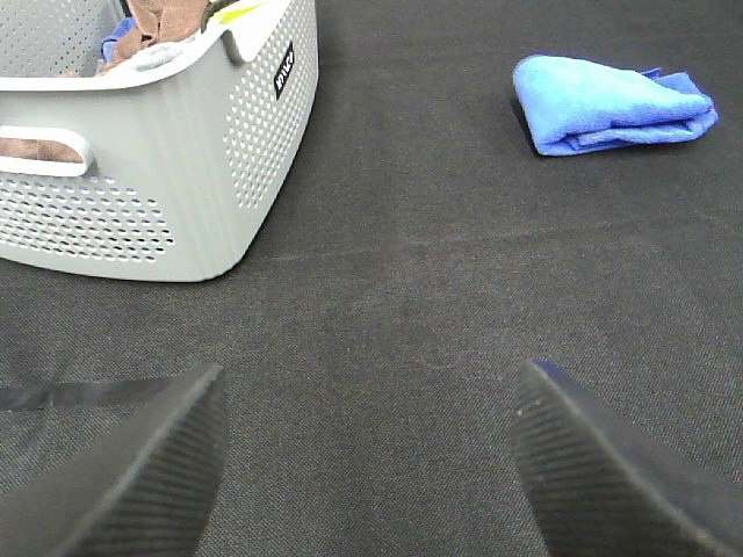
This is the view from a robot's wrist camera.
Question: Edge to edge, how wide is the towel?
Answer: around 7.4 cm

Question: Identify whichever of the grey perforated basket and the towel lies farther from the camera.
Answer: the towel

